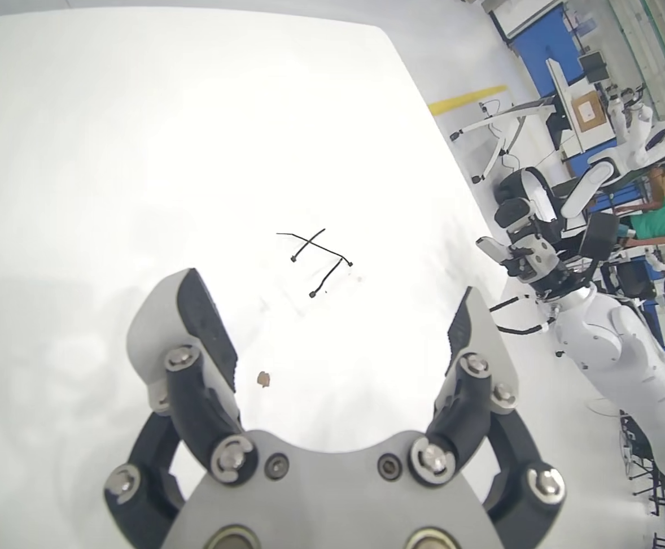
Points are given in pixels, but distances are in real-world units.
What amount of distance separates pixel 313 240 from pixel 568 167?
5531 mm

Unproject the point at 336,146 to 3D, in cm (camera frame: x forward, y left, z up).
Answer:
(36.0, -0.6, 17.1)

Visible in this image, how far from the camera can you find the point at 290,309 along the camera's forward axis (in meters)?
0.27

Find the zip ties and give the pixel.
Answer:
(323, 248)

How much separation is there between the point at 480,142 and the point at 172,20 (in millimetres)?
2848

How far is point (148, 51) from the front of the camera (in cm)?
23.6

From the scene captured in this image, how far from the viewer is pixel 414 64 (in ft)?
6.90

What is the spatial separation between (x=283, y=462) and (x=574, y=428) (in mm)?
3613

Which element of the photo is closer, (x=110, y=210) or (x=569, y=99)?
(x=110, y=210)

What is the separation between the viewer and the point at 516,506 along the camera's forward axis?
5.9 centimetres

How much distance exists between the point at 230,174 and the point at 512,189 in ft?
8.48

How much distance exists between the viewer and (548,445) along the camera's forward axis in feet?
6.68

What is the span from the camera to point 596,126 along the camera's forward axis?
5.689 feet

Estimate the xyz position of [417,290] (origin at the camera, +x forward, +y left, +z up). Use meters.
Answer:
(0.395, -0.124, -0.024)

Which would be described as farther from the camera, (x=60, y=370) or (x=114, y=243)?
(x=114, y=243)

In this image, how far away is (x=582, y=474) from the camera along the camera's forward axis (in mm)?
2380

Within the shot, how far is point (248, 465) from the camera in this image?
0.186 feet

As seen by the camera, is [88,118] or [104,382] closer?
[104,382]
